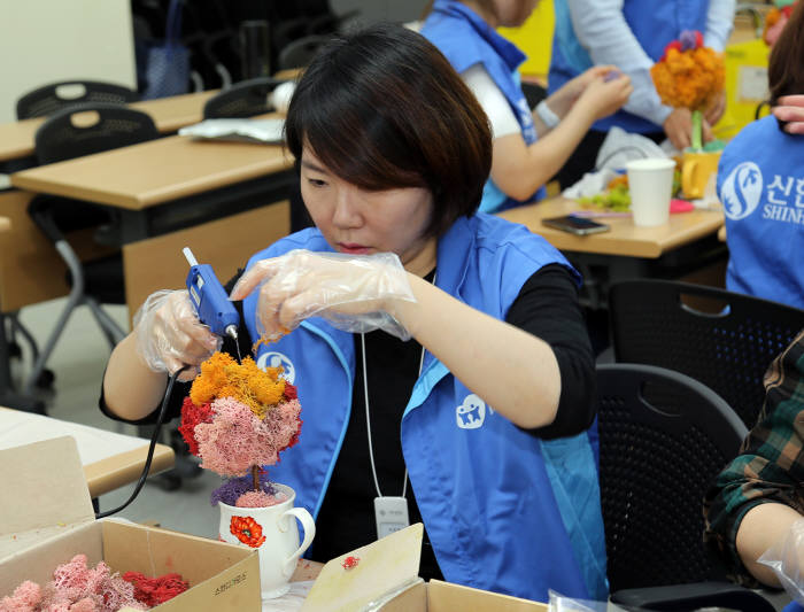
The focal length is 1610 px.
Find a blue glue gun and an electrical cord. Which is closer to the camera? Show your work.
Blue glue gun: pixel (210, 299), depth ≈ 176.3 cm
Electrical cord: pixel (149, 448), depth ≈ 199.4 cm
Comparison: 176.3 < 199.4
Closer to the camera: blue glue gun
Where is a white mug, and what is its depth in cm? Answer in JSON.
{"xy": [270, 537], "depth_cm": 168.8}
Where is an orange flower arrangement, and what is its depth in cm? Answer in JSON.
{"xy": [240, 424], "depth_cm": 161.7}
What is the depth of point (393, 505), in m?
1.978
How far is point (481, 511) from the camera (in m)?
1.945
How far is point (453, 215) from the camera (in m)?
1.995
